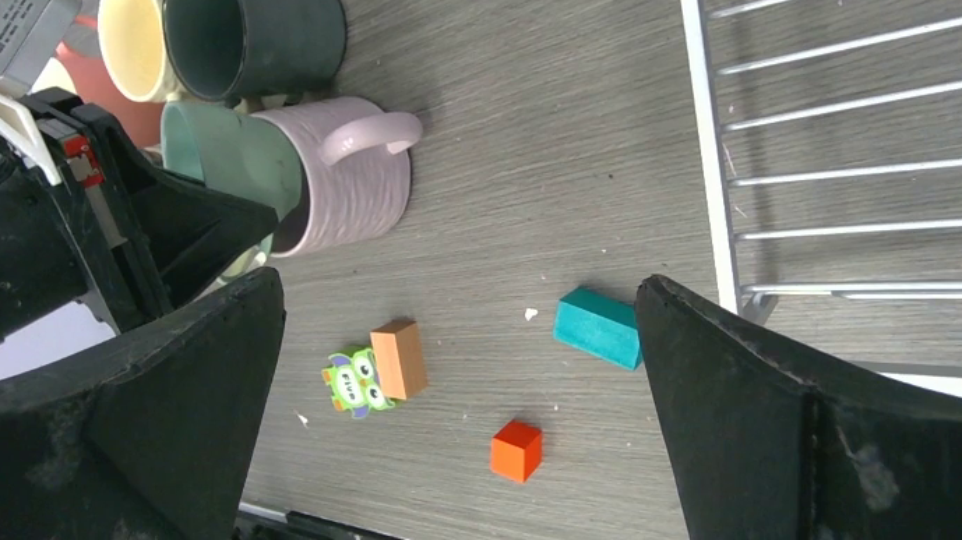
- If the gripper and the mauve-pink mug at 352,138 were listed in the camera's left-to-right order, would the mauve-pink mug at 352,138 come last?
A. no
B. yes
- A
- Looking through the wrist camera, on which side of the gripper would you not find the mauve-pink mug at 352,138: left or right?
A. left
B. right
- B
